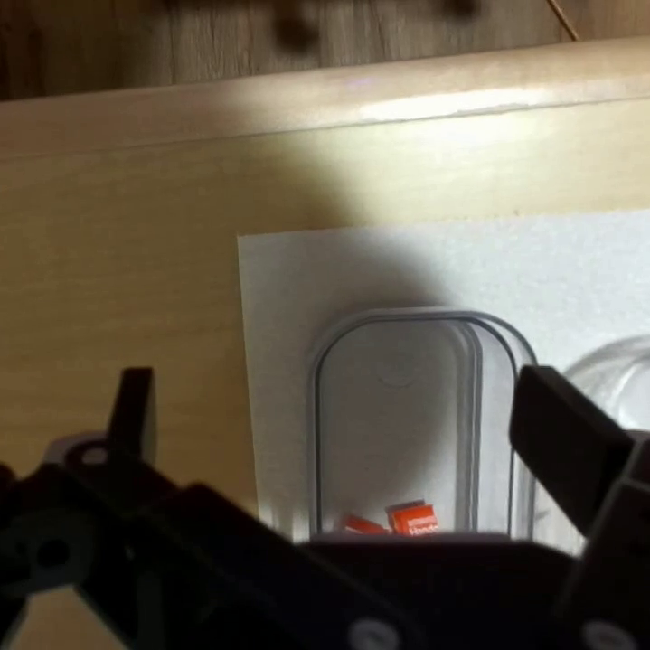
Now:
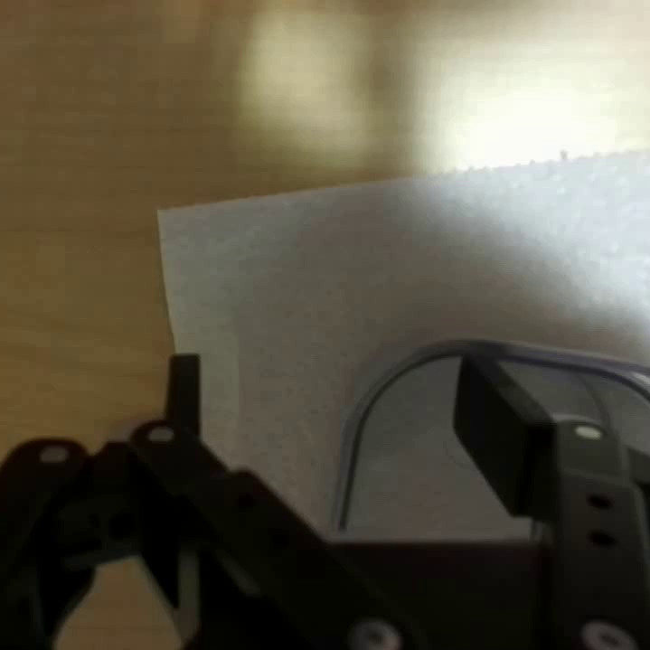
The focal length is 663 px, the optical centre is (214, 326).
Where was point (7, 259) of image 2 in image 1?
[56, 366]
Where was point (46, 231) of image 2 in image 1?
[80, 344]
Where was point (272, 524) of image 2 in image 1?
on the gripper
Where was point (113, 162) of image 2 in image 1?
[119, 292]
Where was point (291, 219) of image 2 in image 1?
[246, 314]
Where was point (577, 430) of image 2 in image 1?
on the gripper
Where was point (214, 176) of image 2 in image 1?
[190, 293]
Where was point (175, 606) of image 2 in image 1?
on the gripper
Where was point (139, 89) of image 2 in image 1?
[129, 241]
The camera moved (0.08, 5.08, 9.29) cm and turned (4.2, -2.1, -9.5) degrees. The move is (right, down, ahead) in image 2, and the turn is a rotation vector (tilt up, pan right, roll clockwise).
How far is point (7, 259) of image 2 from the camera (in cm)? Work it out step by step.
Same point in image 1: (56, 366)
Lens distortion: small
With the camera's turn undone = (56, 366) rotated by (-4.2, 2.1, 9.5) degrees = (72, 390)
Parallax in y = 390 - 259 = 131 px
Pixels from centre = 390 - 326 = 64 px
Depth = (focal length * move down - pixels from centre * move ahead) / parallax = (663 * 5.08 - 64 * 9.29) / 131 = (3368.04 - 594.56) / 131 = 2773.48 / 131 = 21.2 cm
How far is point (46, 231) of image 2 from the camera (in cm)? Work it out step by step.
Same point in image 1: (80, 344)
Lens distortion: small
With the camera's turn undone = (80, 344) rotated by (-4.2, 2.1, 9.5) degrees = (99, 372)
Parallax in y = 372 - 231 = 141 px
Pixels from centre = 372 - 326 = 46 px
Depth = (focal length * move down - pixels from centre * move ahead) / parallax = (663 * 5.08 - 46 * 9.29) / 141 = (3368.04 - 427.34) / 141 = 2940.7 / 141 = 20.9 cm
